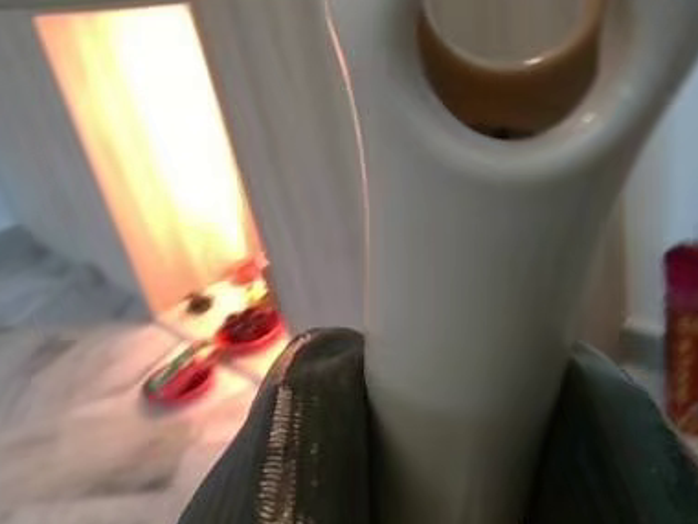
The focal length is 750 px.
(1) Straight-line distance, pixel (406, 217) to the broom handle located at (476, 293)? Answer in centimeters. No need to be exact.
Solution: 1 centimetre
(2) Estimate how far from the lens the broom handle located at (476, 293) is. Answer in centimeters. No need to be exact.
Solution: 6 centimetres
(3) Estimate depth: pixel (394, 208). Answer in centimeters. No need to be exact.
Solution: 6 centimetres
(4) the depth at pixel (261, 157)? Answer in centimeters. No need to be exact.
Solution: 104 centimetres
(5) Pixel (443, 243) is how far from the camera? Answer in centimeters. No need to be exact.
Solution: 6 centimetres
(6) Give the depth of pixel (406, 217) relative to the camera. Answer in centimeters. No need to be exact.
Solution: 6 centimetres
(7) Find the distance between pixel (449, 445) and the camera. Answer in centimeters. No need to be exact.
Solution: 8 centimetres
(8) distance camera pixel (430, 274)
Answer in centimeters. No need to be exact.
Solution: 7 centimetres
